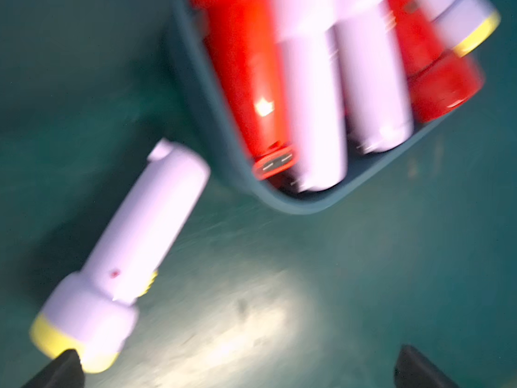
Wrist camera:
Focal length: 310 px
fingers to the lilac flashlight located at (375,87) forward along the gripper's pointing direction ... 0.14 m
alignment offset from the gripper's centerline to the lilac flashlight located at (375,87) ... 0.09 m to the right / 0.04 m up
